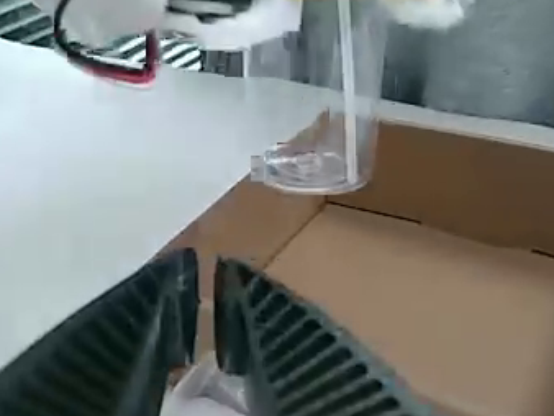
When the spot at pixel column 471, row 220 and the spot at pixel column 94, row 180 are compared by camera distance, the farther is the spot at pixel column 94, row 180.
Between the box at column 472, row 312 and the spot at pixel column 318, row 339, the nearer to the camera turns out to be the spot at pixel column 318, row 339.
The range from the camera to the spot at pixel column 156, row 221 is 38.7 centimetres.
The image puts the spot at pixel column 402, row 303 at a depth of 32.2 centimetres.
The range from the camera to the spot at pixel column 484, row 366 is 29.1 centimetres.
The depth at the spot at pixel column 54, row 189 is 42.0 centimetres.
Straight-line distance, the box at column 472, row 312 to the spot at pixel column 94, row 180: 22.7 centimetres.
